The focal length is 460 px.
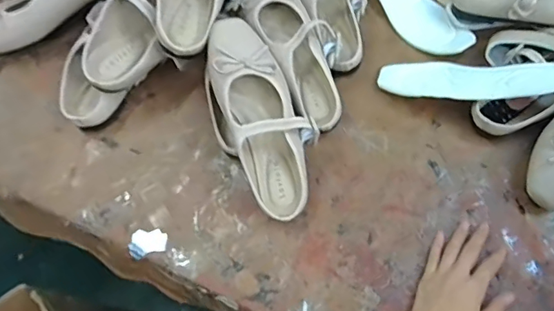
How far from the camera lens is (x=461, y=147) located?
0.560m

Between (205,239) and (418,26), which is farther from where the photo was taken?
(418,26)

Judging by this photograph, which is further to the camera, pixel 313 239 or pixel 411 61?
pixel 411 61

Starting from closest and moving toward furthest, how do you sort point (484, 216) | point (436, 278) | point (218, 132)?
point (436, 278) < point (484, 216) < point (218, 132)

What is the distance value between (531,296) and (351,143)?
28.2cm

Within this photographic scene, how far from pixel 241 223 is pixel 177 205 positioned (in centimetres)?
8.5

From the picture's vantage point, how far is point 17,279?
1317 millimetres

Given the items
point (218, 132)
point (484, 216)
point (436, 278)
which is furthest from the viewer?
point (218, 132)

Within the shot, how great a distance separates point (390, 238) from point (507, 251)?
0.454 ft

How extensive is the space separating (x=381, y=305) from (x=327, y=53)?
0.318 meters

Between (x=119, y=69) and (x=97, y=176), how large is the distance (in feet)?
0.453

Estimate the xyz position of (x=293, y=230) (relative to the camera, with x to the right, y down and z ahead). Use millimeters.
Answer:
(21, 90, 550)

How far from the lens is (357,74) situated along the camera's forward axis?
0.634 meters

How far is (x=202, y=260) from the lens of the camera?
553mm

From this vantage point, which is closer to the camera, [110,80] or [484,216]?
[484,216]

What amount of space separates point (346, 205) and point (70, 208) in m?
0.333

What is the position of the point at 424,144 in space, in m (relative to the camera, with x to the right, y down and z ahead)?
(0.192, -0.014, 0.572)

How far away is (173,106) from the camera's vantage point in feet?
2.128

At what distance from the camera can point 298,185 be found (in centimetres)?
54.9

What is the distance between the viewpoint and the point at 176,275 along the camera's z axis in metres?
0.556

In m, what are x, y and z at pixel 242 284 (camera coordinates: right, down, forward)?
(-0.037, 0.147, 0.529)

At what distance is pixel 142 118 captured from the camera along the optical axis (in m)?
0.650

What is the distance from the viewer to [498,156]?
54.2cm
